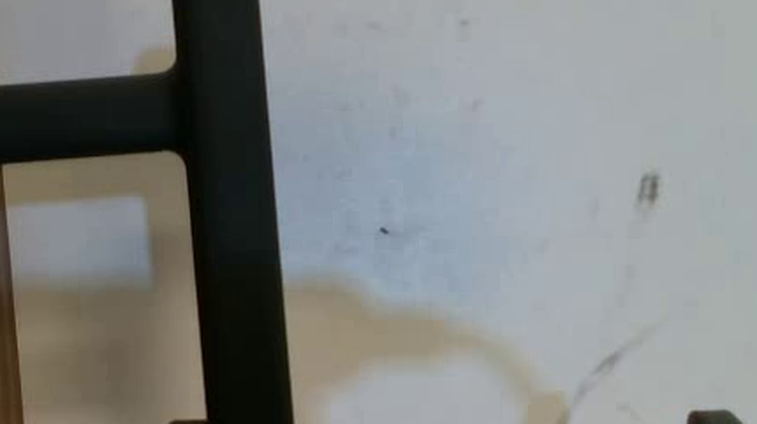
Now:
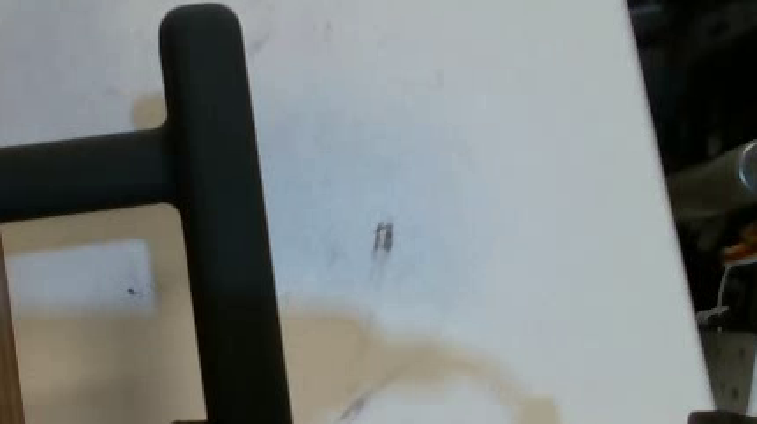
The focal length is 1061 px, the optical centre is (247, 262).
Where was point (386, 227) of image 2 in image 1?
[651, 178]
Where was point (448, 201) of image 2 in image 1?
[717, 153]
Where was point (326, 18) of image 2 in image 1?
out of view
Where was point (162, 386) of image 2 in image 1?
[414, 328]
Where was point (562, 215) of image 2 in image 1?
out of view
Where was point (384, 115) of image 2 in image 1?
[655, 61]
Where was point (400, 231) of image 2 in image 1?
[666, 182]
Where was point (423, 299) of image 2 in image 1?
[686, 254]
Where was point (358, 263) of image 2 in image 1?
[620, 213]
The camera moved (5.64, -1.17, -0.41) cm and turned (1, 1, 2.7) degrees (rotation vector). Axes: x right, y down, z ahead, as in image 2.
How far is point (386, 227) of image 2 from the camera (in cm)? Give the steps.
Same point in image 1: (651, 178)
Lens distortion: small
Without the rotation = (651, 178) rotated by (-1, -1, -2.7) degrees = (625, 179)
Disparity in x = 625 - 386 = 239 px
Pixels from centre = 625 - 247 = 378 px
Depth = (focal length * move right - pixels from centre * move ahead) / disparity = (1061 * 5.64 - 378 * (-0.41)) / 239 = (5984.04 - (-154.98)) / 239 = 6139.02 / 239 = 25.7 cm
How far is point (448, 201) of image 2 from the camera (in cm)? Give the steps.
Same point in image 1: (717, 153)
Lens distortion: small
Without the rotation = (717, 153) rotated by (-1, -1, -2.7) degrees = (689, 151)
Disparity in x = 689 - 448 = 241 px
Pixels from centre = 689 - 247 = 442 px
Depth = (focal length * move right - pixels from centre * move ahead) / disparity = (1061 * 5.64 - 442 * (-0.41)) / 241 = (5984.04 - (-181.22)) / 241 = 6165.26 / 241 = 25.6 cm
